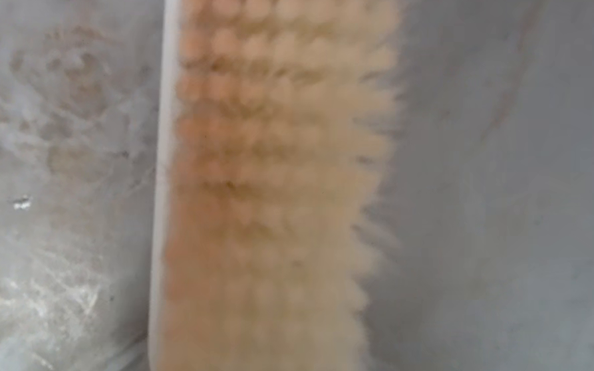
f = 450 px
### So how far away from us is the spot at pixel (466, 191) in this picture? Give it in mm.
104 mm.

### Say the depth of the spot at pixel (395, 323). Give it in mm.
109 mm.

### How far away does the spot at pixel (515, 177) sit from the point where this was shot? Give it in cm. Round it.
10 cm.

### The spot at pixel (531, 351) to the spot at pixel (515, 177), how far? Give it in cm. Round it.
4 cm.

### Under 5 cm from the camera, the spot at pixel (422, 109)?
No.

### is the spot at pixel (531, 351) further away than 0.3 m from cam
No.

